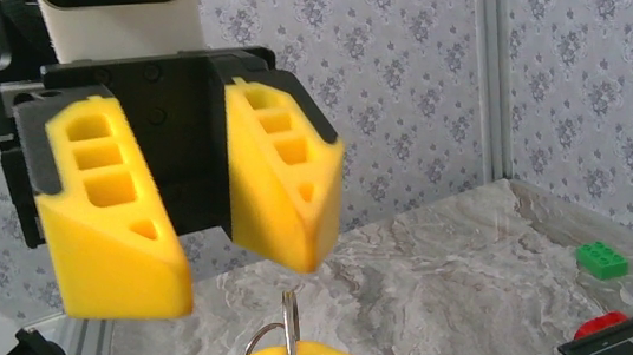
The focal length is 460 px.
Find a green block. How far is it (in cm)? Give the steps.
Position in the image: (605, 263)
Edges: (593, 273), (611, 248)
Apparent size = sqrt((611 - 593)^2 + (273 - 248)^2) = 31 px
Actual size ≈ 3.9 cm
Distance = focal length * actual size / apparent size = 460 * 3.9 / 31 = 57.9 cm
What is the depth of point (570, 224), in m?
0.659
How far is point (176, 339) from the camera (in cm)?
62.2
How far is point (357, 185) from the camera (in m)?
0.824
